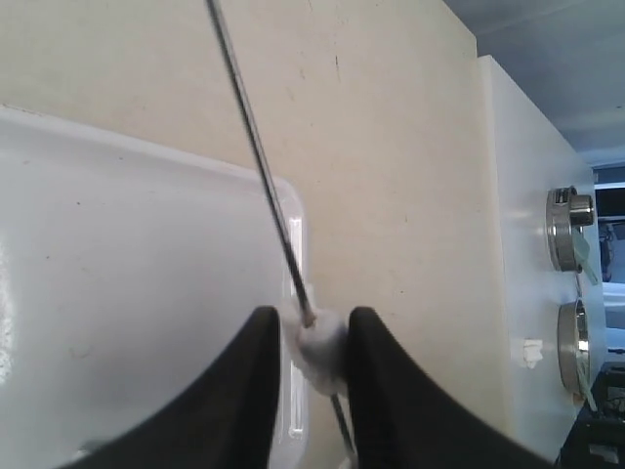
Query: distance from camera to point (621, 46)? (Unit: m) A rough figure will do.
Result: 1.00 metres
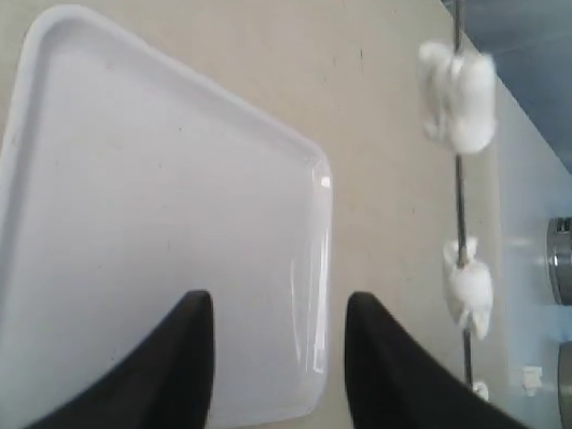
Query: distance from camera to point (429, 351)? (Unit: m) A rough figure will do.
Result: 0.59 metres
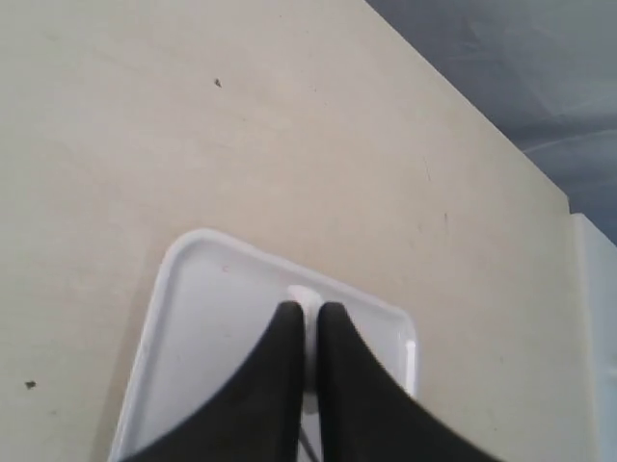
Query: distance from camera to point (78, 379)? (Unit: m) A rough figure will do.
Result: 0.23 metres
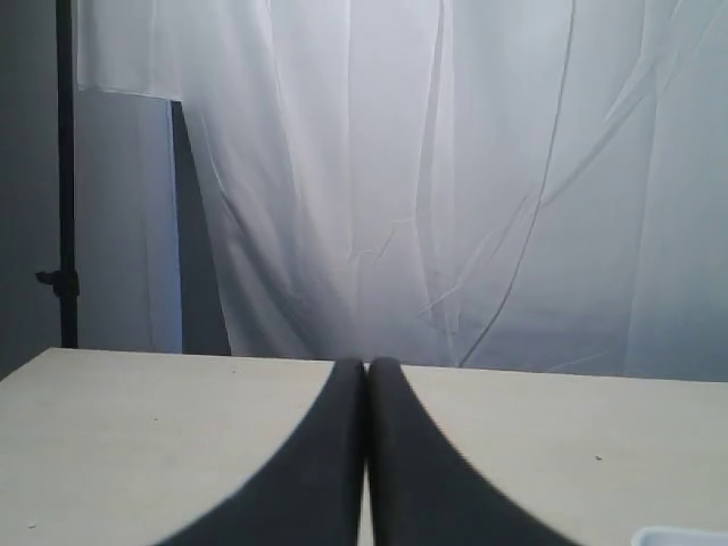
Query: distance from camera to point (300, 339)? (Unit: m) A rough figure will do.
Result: 0.96 metres
